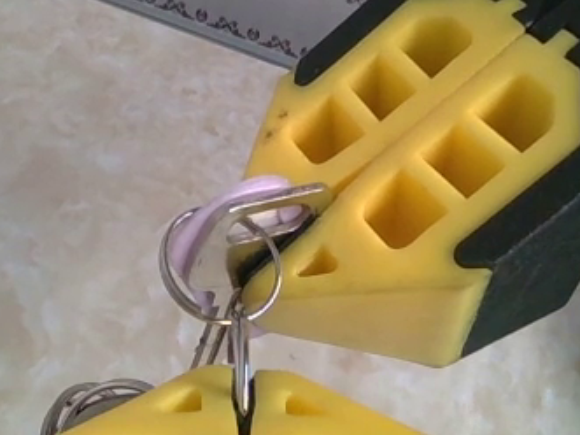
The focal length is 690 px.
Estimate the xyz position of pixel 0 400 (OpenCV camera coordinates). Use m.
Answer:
(-0.155, 0.098, 0.368)

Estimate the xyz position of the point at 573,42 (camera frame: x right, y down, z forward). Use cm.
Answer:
(4.3, -2.7, 10.6)

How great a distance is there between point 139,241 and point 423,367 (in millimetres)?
201

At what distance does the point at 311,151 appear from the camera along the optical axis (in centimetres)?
12.3

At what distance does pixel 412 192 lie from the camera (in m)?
0.11

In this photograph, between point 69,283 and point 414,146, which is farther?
point 69,283

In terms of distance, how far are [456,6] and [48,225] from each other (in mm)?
384

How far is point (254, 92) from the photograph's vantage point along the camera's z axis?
0.60 metres

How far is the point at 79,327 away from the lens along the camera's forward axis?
0.41 m

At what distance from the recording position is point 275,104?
122mm

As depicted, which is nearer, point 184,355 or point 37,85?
point 184,355

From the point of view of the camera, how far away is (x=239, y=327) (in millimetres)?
110

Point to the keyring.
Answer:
(202, 256)

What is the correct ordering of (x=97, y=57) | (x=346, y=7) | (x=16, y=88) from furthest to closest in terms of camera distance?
(x=346, y=7), (x=97, y=57), (x=16, y=88)

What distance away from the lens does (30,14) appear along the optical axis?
58.7cm

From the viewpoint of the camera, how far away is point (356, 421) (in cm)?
7.9

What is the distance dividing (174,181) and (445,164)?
0.41m
